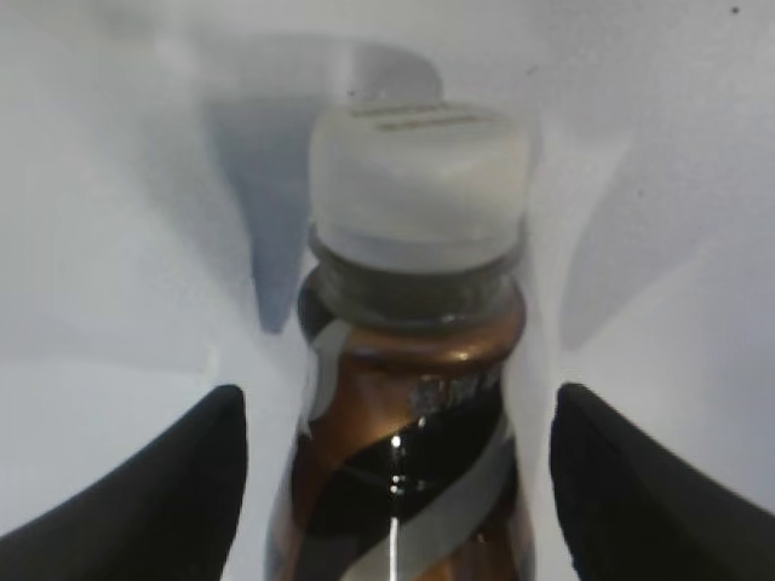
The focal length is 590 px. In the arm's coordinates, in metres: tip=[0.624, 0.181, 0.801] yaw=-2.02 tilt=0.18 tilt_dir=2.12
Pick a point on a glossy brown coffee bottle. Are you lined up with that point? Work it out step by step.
Glossy brown coffee bottle: at (400, 490)
Going straight down, the gripper lands at: (399, 427)
Offset right in the picture ≈ 0.002 m
Offset up in the picture ≈ 0.010 m, ignoring height (the point only appears below the landing spot because of the viewpoint)
Picture right, in the arm's axes = (cos(yaw), sin(yaw)) = (cos(-2.02), sin(-2.02)) = (-0.434, -0.901)
Picture up, in the arm's axes = (-sin(yaw), cos(yaw)) = (0.901, -0.434)
Move = offset right × picture right + offset up × picture up = 0.002 × (-0.434, -0.901) + 0.010 × (0.901, -0.434) = (0.008, -0.006) m
New position = tip + move = (0.624, 0.181) + (0.008, -0.006) = (0.632, 0.175) m
Distance to move = √(0.008² + (-0.006)²) = 0.010 m
Lined up (within 0.02 m)? 0.010 < 0.02, so yes
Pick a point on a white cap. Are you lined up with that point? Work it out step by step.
White cap: at (418, 187)
Going straight down, the gripper lands at: (399, 427)
Offset right in the picture ≈ 0.003 m
Offset up in the picture ≈ 0.059 m
Picture right, in the arm's axes = (cos(yaw), sin(yaw)) = (cos(-2.02), sin(-2.02)) = (-0.434, -0.901)
Picture up, in the arm's axes = (-sin(yaw), cos(yaw)) = (0.901, -0.434)
Move = offset right × picture right + offset up × picture up = 0.003 × (-0.434, -0.901) + 0.059 × (0.901, -0.434) = (0.052, -0.028) m
New position = tip + move = (0.624, 0.181) + (0.052, -0.028) = (0.676, 0.153) m
Distance to move = √(0.052² + (-0.028)²) = 0.059 m
Lined up (within 0.02 m)? 0.059 ≥ 0.02, so no
